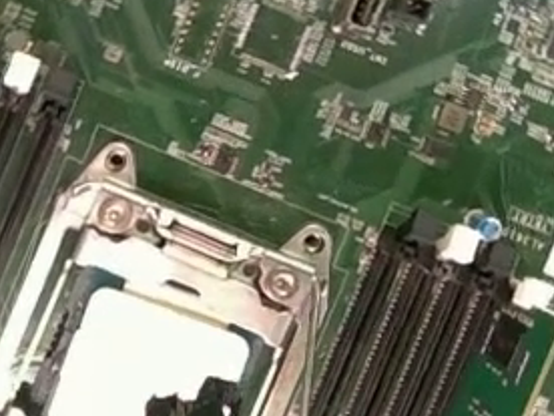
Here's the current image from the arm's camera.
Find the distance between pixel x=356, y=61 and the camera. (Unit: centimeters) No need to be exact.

21 cm

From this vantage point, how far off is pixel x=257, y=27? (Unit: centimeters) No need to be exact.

21 cm

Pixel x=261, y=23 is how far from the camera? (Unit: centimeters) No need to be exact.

21 cm

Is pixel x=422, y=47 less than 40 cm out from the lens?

yes

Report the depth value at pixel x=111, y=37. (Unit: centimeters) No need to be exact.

20 cm

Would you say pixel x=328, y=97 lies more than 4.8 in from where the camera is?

yes

